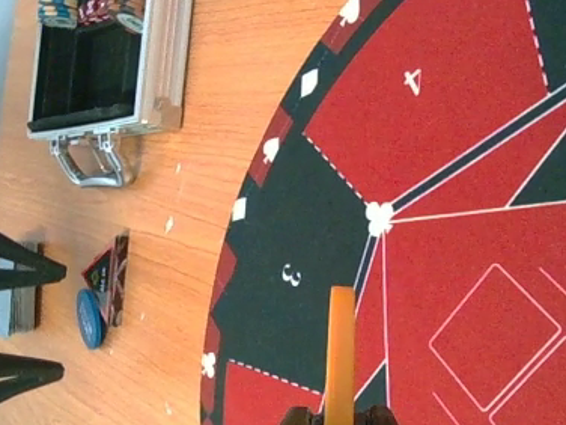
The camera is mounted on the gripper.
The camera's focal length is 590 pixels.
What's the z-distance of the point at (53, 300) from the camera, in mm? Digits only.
548

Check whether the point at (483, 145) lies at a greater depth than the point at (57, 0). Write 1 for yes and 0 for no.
0

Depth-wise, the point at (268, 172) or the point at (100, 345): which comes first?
point at (268, 172)

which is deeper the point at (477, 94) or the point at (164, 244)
point at (164, 244)

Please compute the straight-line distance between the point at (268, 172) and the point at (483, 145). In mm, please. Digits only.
133

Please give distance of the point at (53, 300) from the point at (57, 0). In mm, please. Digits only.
259

